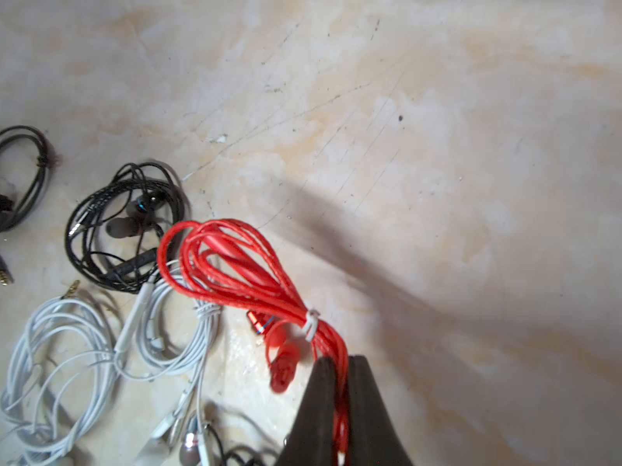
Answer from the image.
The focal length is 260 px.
[request] does the surface at column 286, row 117 sit closer to the lens than the surface at column 81, row 221 does
(yes/no)
[reply] yes
[request] Which of these is closer to the viewer: the surface at column 532, row 337 or the surface at column 150, row 47?
[reply] the surface at column 532, row 337
[request] Is the surface at column 315, row 307 farther from the camera than the surface at column 174, row 127, or is it the other way around?
[reply] the surface at column 174, row 127
[request] Where along the depth axis is the surface at column 238, row 157, counting from the camera?
[reply] 0.178 m
